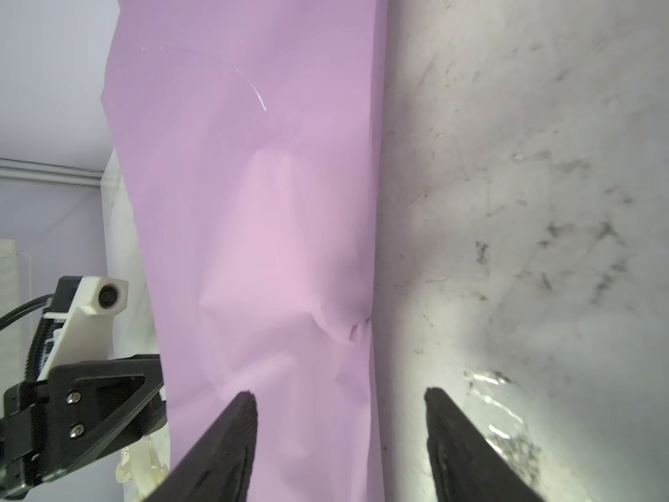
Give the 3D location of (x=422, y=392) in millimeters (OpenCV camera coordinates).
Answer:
(38, 58, 124)

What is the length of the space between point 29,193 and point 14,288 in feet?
0.760

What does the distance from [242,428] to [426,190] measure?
103 millimetres

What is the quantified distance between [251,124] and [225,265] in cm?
7.4

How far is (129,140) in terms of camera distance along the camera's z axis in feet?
0.564

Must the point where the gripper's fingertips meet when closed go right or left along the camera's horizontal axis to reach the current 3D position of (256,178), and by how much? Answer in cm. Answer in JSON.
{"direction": "left", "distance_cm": 4.0}

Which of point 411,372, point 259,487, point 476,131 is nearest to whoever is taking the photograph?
point 476,131

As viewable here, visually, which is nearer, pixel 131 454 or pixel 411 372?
pixel 411 372

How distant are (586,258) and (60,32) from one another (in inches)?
21.15

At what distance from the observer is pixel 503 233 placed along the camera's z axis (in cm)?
10.0

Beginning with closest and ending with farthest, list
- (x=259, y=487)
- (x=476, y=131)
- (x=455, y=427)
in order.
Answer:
(x=455, y=427)
(x=476, y=131)
(x=259, y=487)

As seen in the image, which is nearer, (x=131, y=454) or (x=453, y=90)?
(x=453, y=90)

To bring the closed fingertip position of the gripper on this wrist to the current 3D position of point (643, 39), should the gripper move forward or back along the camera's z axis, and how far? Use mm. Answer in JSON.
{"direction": "back", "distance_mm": 21}

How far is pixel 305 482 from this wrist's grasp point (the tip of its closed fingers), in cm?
9.4

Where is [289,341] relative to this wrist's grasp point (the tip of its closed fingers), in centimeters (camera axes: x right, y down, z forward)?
(-2.4, -0.3, 5.5)

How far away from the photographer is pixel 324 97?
0.125 metres

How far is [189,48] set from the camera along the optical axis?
5.86 inches

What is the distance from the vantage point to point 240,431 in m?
0.080

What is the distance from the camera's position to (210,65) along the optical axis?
0.147 m

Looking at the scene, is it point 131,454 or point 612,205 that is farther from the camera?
point 131,454

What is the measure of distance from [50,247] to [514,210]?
83.6 cm

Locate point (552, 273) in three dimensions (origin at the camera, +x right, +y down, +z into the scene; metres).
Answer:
(0.071, 0.007, 0.091)

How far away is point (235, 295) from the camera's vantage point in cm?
16.3

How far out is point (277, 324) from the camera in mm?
153

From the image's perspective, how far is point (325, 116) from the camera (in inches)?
4.93

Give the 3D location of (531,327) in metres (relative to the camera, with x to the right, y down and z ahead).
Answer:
(0.067, 0.024, 0.096)

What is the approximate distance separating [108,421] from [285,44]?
0.252m
